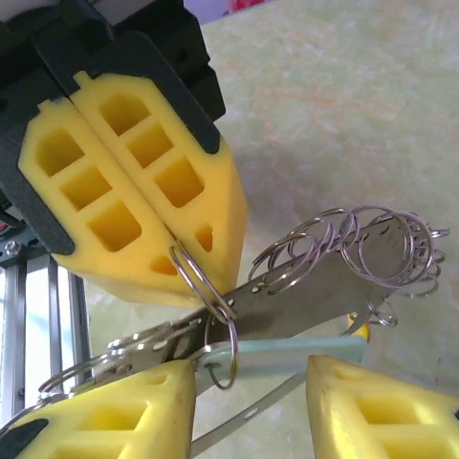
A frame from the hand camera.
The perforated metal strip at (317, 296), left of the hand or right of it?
Right
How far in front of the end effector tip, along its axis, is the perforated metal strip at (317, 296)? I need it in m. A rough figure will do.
About 0.02 m
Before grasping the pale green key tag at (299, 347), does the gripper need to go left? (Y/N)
N
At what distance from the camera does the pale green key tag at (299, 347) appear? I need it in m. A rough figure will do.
About 0.10 m
